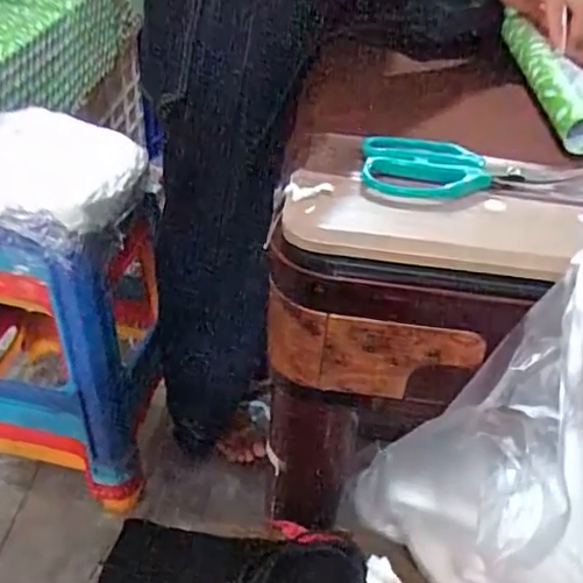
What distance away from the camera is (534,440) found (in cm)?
33.0

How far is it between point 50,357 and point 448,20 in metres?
0.950

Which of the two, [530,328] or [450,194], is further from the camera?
[450,194]

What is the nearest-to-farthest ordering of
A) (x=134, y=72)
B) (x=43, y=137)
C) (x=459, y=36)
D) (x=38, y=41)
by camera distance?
(x=459, y=36)
(x=43, y=137)
(x=38, y=41)
(x=134, y=72)

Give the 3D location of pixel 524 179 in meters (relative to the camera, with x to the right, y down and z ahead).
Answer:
(0.155, -0.074, 0.440)

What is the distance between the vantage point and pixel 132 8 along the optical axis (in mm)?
1779

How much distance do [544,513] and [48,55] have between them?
4.659 ft

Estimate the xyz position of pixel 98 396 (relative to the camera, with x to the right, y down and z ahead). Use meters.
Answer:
(-0.292, 0.159, 0.975)

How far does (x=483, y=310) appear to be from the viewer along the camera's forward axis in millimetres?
391

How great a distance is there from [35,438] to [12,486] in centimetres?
16.5

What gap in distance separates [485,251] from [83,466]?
0.830 m

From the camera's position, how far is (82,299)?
88.1 cm

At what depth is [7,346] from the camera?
4.339 feet

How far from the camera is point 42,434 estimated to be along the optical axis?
100.1 cm

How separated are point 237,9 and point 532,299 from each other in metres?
0.674

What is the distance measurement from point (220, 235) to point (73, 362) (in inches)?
18.22

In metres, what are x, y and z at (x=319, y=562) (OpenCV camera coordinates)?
(0.020, 0.191, 0.445)

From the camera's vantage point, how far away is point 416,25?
78.3 centimetres

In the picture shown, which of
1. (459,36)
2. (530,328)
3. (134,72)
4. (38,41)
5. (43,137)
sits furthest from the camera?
(134,72)

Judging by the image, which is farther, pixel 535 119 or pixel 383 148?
pixel 535 119

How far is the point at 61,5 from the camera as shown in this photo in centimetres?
145.4

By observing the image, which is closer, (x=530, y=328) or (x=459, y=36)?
(x=530, y=328)

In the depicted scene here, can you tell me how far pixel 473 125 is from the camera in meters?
0.574
